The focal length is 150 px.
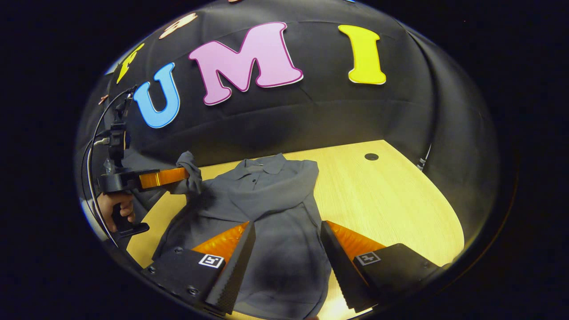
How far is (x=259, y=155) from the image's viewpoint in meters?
0.641

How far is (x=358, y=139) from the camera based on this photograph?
1.878ft

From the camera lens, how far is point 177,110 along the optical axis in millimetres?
431

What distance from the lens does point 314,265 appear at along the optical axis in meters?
0.189

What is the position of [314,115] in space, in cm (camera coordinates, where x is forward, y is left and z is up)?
(49.5, -10.9, 20.4)

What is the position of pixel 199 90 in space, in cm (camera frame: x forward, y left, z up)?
(39.2, 31.5, 30.7)

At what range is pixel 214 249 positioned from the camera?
84 mm

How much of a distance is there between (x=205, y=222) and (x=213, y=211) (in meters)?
0.049

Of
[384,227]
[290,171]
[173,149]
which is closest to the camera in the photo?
[384,227]

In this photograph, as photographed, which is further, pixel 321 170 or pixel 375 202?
pixel 321 170

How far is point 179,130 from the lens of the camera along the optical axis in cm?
50.6

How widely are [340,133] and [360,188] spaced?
302 mm

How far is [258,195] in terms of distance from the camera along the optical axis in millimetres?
318

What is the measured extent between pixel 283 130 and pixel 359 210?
0.419 m

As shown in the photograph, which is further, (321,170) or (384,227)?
(321,170)

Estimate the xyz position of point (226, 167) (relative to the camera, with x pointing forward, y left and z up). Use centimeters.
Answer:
(63.8, 27.8, -2.2)

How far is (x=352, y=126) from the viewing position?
52.5 centimetres

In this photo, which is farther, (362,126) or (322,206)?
(362,126)

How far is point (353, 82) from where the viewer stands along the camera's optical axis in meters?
0.382

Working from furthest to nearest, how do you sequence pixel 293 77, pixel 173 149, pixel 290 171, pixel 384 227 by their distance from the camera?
pixel 173 149, pixel 290 171, pixel 293 77, pixel 384 227

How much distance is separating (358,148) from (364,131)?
0.094 metres

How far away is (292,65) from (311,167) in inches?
14.85

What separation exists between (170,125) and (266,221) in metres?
0.628
